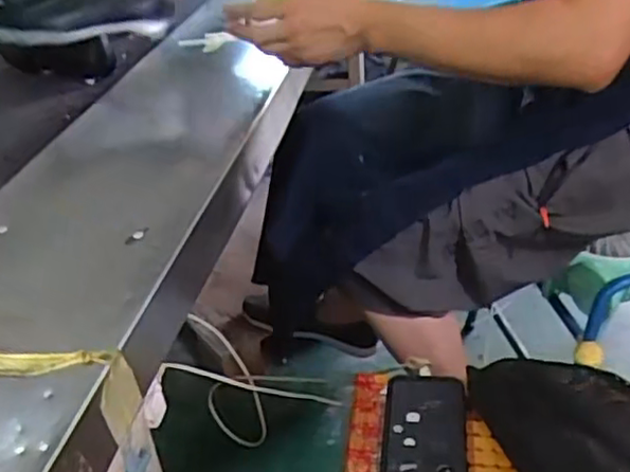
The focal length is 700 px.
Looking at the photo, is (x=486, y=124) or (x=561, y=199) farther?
(x=486, y=124)

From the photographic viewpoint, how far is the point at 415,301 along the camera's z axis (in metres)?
0.99

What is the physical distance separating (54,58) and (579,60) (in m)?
0.75

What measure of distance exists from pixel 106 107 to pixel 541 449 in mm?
680

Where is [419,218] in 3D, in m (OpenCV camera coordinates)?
(0.142, -0.024, 0.953)

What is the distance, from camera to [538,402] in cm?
69.4

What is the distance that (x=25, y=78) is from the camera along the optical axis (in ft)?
3.70

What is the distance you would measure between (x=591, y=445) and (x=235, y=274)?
112.0 centimetres

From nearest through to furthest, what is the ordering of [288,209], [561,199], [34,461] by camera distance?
[34,461] < [561,199] < [288,209]

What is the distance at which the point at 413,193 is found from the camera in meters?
0.99

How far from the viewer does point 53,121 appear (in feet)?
3.08

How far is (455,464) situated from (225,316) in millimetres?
897

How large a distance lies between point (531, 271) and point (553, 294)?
0.27 metres

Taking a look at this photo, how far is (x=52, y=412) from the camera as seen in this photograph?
42.7 centimetres

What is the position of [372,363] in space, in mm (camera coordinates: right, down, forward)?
(117, 262, 1441)

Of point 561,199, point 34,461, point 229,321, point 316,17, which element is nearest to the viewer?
point 34,461

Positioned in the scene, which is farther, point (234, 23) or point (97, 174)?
point (97, 174)

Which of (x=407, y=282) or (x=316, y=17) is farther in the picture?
(x=407, y=282)

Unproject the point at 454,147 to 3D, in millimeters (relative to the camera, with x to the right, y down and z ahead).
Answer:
(220, -139, 1115)

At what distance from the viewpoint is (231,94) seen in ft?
3.90

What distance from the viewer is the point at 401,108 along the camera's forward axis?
3.410ft

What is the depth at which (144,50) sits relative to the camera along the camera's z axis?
3.722 ft

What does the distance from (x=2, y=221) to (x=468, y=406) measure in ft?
1.62
